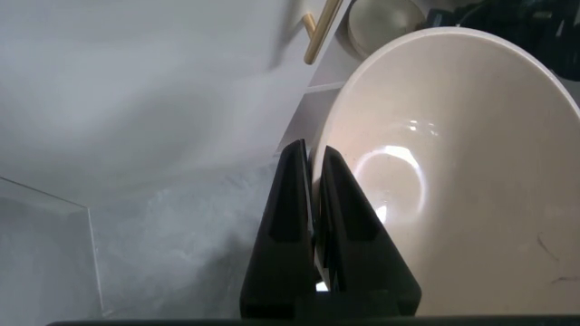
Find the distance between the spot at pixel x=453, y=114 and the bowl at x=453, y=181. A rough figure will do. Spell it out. four centimetres
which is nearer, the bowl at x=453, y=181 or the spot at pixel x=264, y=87 the bowl at x=453, y=181
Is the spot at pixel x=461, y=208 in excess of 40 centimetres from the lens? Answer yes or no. no
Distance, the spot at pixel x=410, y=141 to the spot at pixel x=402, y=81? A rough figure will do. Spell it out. four centimetres
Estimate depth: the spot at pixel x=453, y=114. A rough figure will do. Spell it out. sixteen centimetres
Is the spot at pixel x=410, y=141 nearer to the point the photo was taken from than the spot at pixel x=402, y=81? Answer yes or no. no
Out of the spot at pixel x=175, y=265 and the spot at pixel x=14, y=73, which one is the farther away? the spot at pixel x=175, y=265
